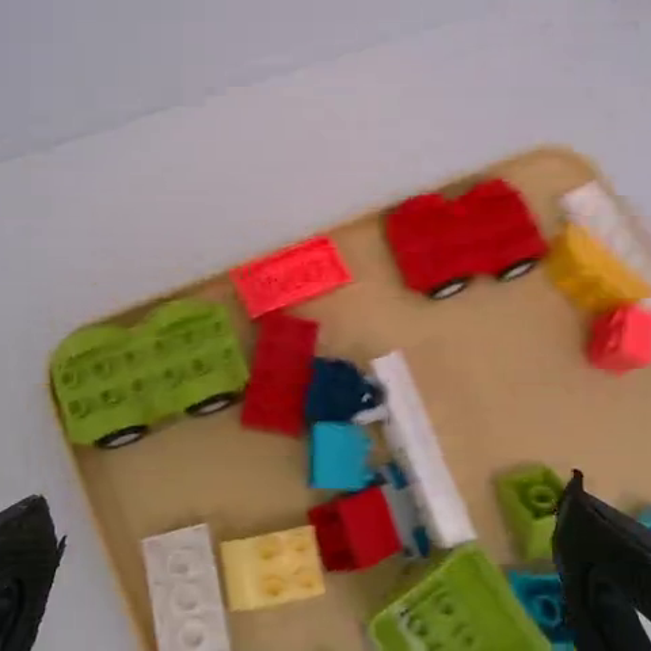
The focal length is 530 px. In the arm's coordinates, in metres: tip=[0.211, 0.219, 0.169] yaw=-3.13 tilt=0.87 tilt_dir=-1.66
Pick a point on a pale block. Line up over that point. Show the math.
Pale block: at (274, 567)
Spot straight below the gripper: (263, 546)
Error right in the picture: about 0.006 m
Error up in the picture: about -0.010 m
Picture right, in the arm's axes = (cos(yaw), sin(yaw)) = (cos(-3.13), sin(-3.13)) = (-1.000, -0.012)
Picture up, in the arm's axes = (-sin(yaw), cos(yaw)) = (0.012, -1.000)
Move = error right * picture right + error up * picture up = 0.006 * (-1.000, -0.012) + (-0.010) * (0.012, -1.000) = (-0.006, 0.010) m
Target = tip + move = (0.211, 0.219) + (-0.006, 0.010) = (0.205, 0.229) m
Distance to move = sqrt((-0.006)^2 + 0.010^2) = 0.012 m
Lined up already (within 0.02 m)? 0.012 < 0.02, so yes
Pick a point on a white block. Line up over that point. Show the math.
White block: at (185, 597)
Spot straight below the gripper: (263, 546)
Error right in the picture: about -0.037 m
Error up in the picture: about -0.023 m
Picture right, in the arm's axes = (cos(yaw), sin(yaw)) = (cos(-3.13), sin(-3.13)) = (-1.000, -0.012)
Picture up, in the arm's axes = (-sin(yaw), cos(yaw)) = (0.012, -1.000)
Move = error right * picture right + error up * picture up = -0.037 * (-1.000, -0.012) + (-0.023) * (0.012, -1.000) = (0.037, 0.023) m
Target = tip + move = (0.211, 0.219) + (0.037, 0.023) = (0.248, 0.242) m
Distance to move = sqrt(0.037^2 + 0.023^2) = 0.044 m
Lined up already (within 0.02 m)? 0.044 >= 0.02, so no
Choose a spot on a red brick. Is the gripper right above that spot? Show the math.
Red brick: at (356, 526)
Spot straight below the gripper: (263, 546)
Error right in the picture: about 0.045 m
Error up in the picture: about 0.008 m
Picture right, in the arm's axes = (cos(yaw), sin(yaw)) = (cos(-3.13), sin(-3.13)) = (-1.000, -0.012)
Picture up, in the arm's axes = (-sin(yaw), cos(yaw)) = (0.012, -1.000)
Move = error right * picture right + error up * picture up = 0.045 * (-1.000, -0.012) + 0.008 * (0.012, -1.000) = (-0.045, -0.009) m
Target = tip + move = (0.211, 0.219) + (-0.045, -0.009) = (0.166, 0.210) m
Distance to move = sqrt((-0.045)^2 + (-0.009)^2) = 0.046 m
Lined up (within 0.02 m)? 0.046 >= 0.02, so no
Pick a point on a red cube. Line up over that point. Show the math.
Red cube: at (624, 341)
Spot straight below the gripper: (263, 546)
Error right in the picture: about 0.205 m
Error up in the picture: about 0.108 m
Picture right, in the arm's axes = (cos(yaw), sin(yaw)) = (cos(-3.13), sin(-3.13)) = (-1.000, -0.012)
Picture up, in the arm's axes = (-sin(yaw), cos(yaw)) = (0.012, -1.000)
Move = error right * picture right + error up * picture up = 0.205 * (-1.000, -0.012) + 0.108 * (0.012, -1.000) = (-0.204, -0.110) m
Target = tip + move = (0.211, 0.219) + (-0.204, -0.110) = (0.007, 0.109) m
Distance to move = sqrt((-0.204)^2 + (-0.110)^2) = 0.232 m
Lined up already (within 0.02 m)? 0.232 >= 0.02, so no
